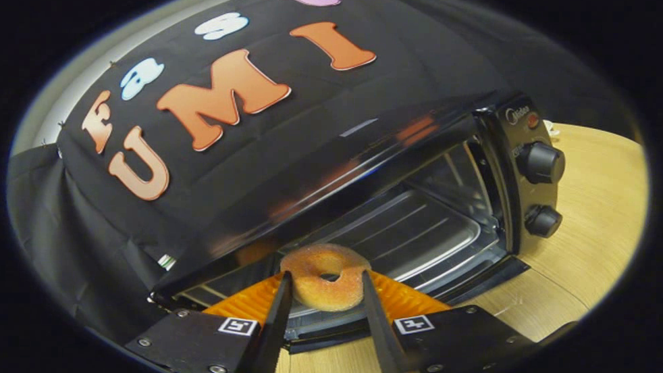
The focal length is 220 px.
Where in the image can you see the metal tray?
(409, 231)

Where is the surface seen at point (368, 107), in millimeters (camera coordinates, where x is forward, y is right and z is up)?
(657, 120, 293)

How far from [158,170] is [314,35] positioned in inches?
31.36

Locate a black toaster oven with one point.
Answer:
(362, 170)

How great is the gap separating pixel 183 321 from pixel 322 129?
0.67 metres

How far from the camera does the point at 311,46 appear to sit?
1.874 ft

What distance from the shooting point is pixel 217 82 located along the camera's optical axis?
568 millimetres

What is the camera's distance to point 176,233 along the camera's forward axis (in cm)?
72.7

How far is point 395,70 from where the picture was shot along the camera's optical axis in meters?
0.62

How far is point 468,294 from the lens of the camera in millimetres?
153

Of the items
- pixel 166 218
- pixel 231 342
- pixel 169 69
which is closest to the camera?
pixel 231 342

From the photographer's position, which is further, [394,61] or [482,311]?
[394,61]

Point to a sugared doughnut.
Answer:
[327, 278]

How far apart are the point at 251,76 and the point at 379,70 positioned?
0.42 meters

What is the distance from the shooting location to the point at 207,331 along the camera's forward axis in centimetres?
5.7

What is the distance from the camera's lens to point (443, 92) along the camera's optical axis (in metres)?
0.65

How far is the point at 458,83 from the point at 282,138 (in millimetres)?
707

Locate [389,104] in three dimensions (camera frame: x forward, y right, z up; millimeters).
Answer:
(658, 192, 314)

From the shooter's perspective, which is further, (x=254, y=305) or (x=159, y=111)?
(x=159, y=111)

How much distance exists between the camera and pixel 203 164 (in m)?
0.66

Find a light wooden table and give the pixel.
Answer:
[591, 217]
